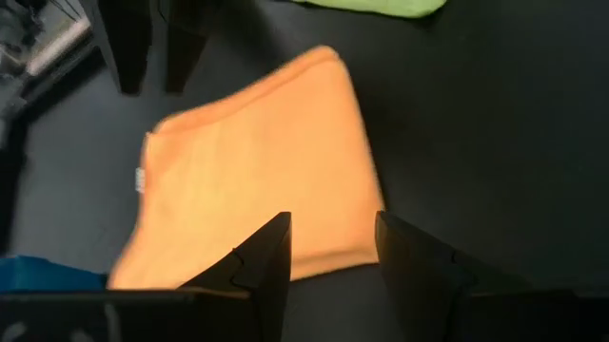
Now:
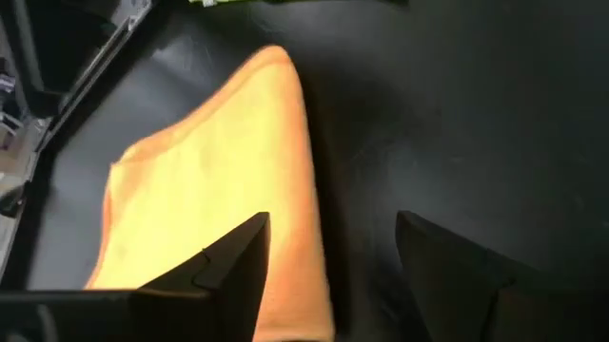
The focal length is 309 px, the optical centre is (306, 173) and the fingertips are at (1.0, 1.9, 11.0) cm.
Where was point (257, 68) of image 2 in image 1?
[313, 63]
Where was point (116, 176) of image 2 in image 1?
[153, 145]
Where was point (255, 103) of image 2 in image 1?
[308, 93]
